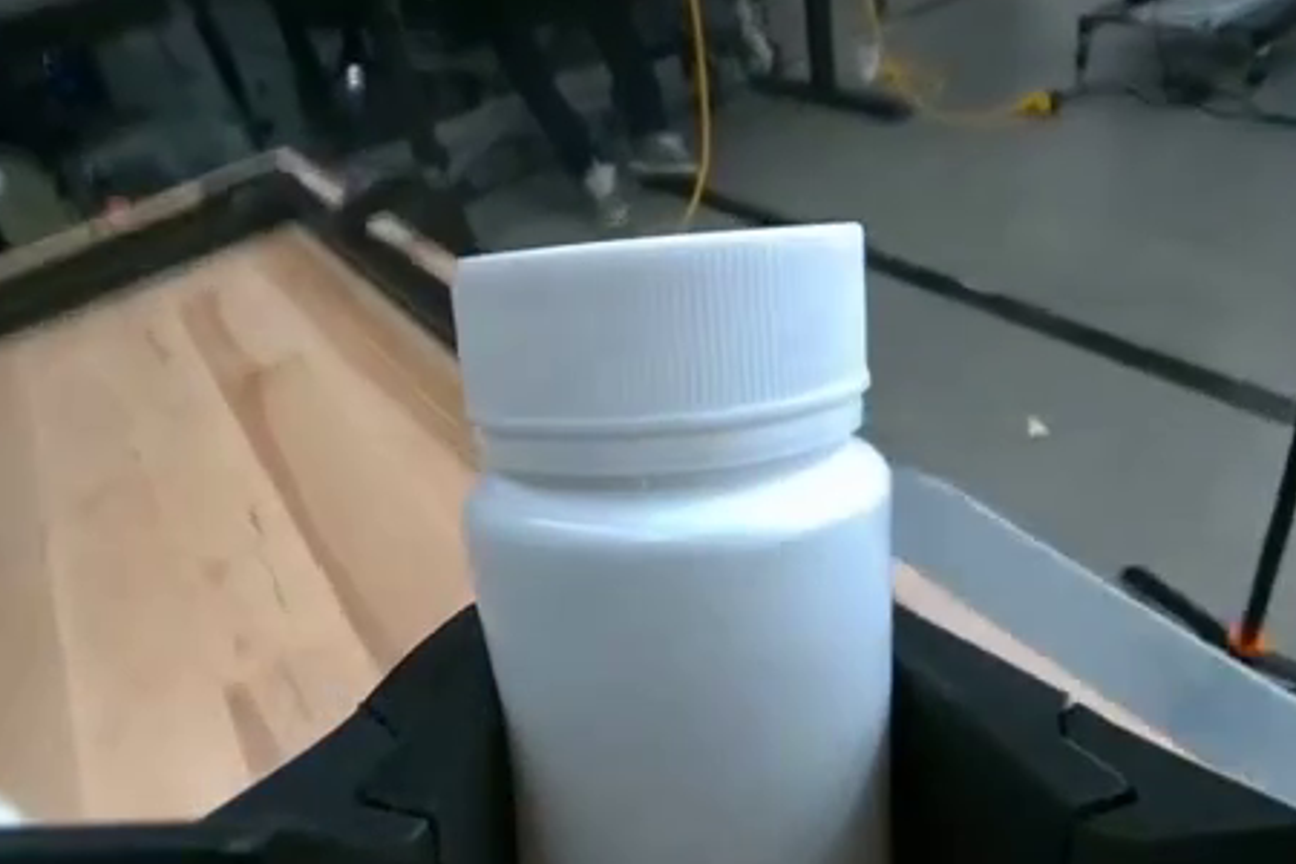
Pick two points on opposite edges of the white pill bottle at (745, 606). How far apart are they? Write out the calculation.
True size ≈ 3.6 cm
Opposite edges: (481, 622), (892, 598)
Apparent size = √((892 - 481)² + (622 - 598)²) = 412 px
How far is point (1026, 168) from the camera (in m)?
2.335
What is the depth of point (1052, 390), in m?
1.626
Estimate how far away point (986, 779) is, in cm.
7.0
